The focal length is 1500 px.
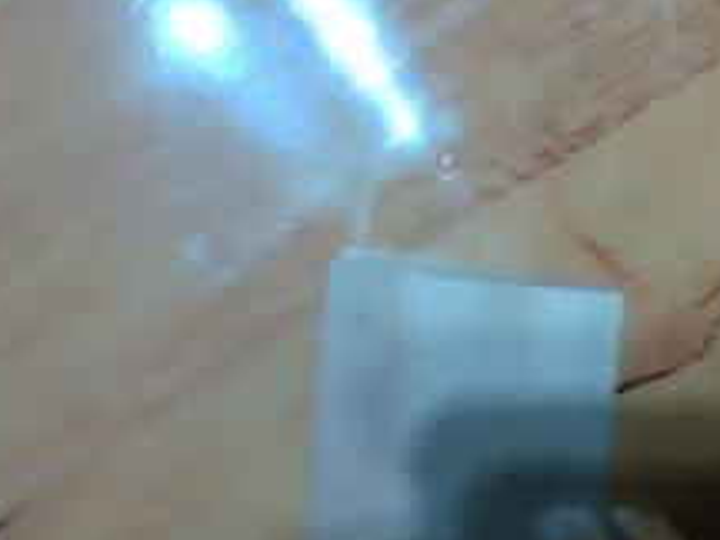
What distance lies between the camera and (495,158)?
1.160 ft

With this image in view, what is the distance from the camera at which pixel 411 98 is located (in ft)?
1.159

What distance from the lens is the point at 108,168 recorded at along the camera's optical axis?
1.162 feet

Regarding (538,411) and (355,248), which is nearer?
(538,411)

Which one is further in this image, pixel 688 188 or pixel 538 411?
pixel 688 188

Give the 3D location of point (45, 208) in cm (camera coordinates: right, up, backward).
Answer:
(-7.4, 1.5, -35.5)

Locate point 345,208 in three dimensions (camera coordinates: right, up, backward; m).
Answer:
(-0.004, 0.015, -0.354)

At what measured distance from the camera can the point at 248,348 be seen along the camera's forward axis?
1.166 ft

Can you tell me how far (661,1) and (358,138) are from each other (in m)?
0.078

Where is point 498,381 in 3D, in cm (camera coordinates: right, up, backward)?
(2.7, -2.2, -29.5)

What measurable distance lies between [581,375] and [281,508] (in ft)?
0.308

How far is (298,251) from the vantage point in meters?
0.355

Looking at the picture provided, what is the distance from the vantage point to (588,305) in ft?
0.967

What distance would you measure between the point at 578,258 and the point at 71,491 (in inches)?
5.16

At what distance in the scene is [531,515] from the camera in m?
0.296

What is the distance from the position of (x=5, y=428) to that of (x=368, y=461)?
0.343 feet

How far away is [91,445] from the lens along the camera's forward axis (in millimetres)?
356

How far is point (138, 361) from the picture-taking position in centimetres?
35.6

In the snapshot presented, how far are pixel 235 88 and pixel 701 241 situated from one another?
0.115m

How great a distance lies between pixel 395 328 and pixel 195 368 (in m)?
0.077
